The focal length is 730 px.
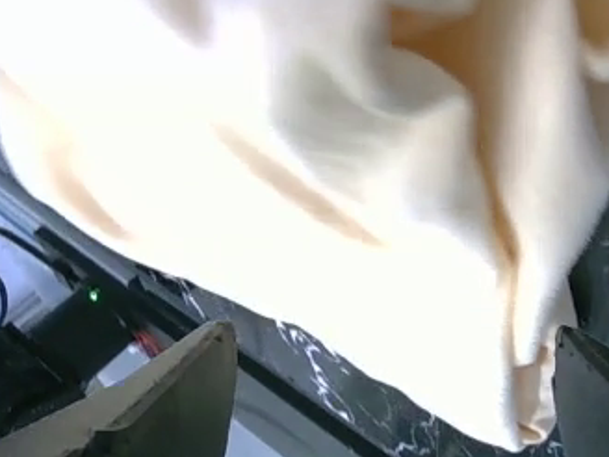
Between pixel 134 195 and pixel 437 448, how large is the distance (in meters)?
0.210

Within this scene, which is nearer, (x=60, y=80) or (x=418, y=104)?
(x=418, y=104)

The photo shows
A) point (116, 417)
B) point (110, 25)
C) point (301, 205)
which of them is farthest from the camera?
point (301, 205)

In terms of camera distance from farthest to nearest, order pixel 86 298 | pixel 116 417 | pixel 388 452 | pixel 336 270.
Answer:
pixel 86 298 → pixel 388 452 → pixel 336 270 → pixel 116 417

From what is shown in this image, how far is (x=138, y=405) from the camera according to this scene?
10.2 cm

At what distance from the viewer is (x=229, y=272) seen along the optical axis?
9.15 inches

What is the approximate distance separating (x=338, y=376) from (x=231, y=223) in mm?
202

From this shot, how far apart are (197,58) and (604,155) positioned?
0.240ft

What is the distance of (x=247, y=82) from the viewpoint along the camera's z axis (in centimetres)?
11.9

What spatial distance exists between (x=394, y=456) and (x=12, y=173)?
37.7 cm

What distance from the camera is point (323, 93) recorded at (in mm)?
114

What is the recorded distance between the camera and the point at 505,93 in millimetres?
117

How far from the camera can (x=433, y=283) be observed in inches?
6.55

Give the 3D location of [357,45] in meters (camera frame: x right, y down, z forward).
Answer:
(0.008, -0.026, 0.104)

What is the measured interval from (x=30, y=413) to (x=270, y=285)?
0.392 m

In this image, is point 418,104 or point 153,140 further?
point 153,140

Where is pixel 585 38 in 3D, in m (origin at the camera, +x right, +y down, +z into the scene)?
(0.044, -0.030, 0.111)

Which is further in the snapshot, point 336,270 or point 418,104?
point 336,270

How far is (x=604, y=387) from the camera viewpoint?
105 mm

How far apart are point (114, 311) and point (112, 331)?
16mm

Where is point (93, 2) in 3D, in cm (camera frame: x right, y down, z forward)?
(-3.9, -4.2, 14.2)

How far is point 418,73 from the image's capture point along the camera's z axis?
0.109m

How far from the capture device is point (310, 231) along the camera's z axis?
181 millimetres
